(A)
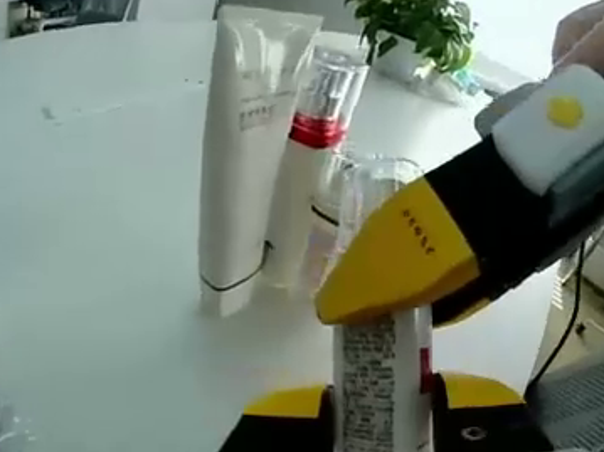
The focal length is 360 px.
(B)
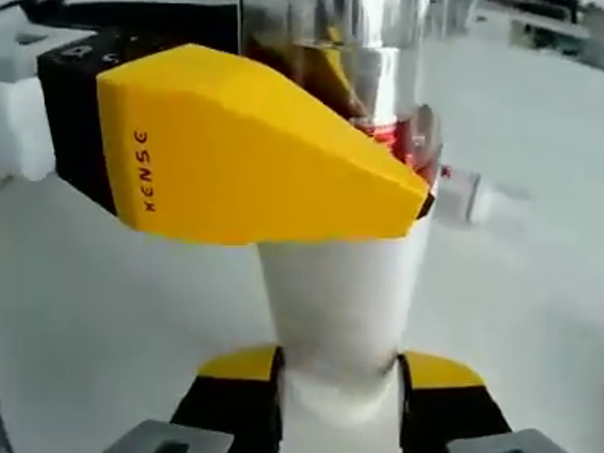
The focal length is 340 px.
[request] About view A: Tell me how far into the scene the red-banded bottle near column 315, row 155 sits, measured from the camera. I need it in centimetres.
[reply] Approximately 19.5 cm.
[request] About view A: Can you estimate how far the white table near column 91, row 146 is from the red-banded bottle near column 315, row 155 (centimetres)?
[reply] Approximately 29.2 cm.
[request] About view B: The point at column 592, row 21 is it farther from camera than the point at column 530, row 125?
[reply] Yes.
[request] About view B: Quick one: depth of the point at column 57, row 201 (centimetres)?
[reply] Approximately 30.4 cm.
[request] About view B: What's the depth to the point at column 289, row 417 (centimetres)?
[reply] Approximately 13.7 cm.
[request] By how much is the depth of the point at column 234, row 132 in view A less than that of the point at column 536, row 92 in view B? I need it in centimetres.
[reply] 26.7 cm.
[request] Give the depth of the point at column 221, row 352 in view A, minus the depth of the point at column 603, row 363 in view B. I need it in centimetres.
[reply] 9.4 cm.
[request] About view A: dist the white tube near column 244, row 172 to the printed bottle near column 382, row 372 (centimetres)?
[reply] Approximately 10.9 cm.
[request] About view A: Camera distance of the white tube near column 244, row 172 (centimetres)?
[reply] Approximately 16.6 cm.
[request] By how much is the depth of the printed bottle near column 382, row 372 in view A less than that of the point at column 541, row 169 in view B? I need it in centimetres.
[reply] 15.9 cm.
